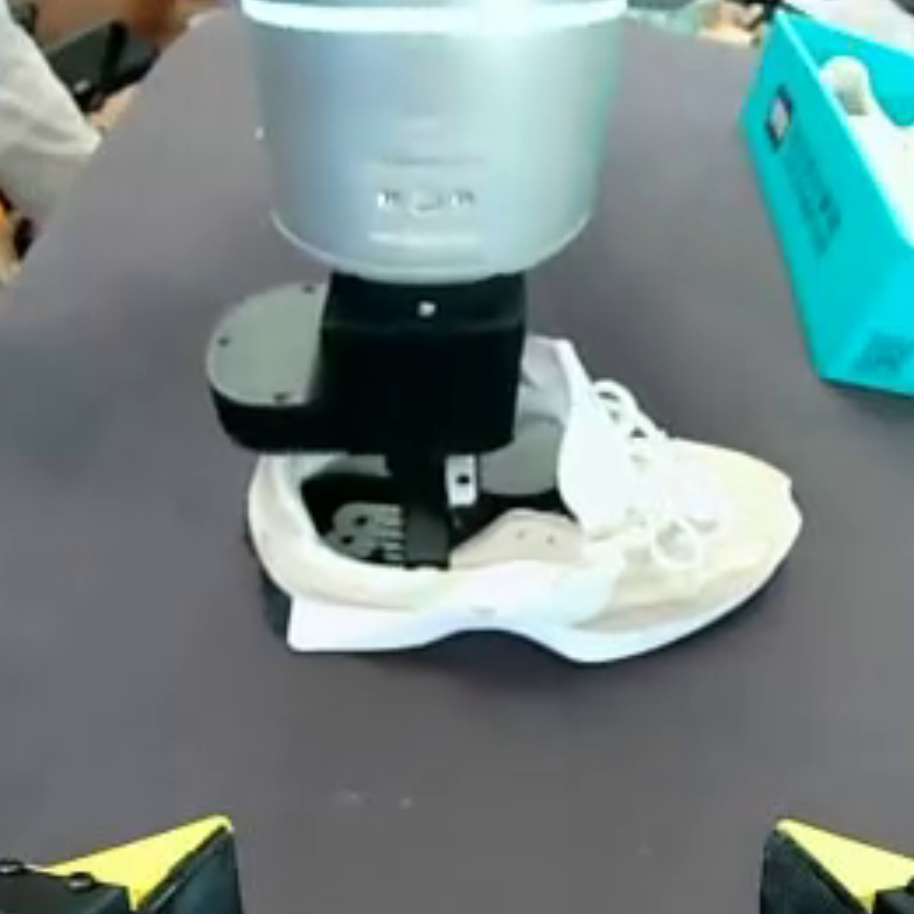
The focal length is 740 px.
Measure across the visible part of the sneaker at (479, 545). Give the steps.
True size: about 23.7 cm
Edge pixels: (284, 632), (707, 445)
Apparent size = sqrt((707 - 284)^2 + (632 - 445)^2) = 462 px
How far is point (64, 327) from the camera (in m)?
0.463
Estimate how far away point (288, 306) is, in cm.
25.8
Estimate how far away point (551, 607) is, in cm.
34.7
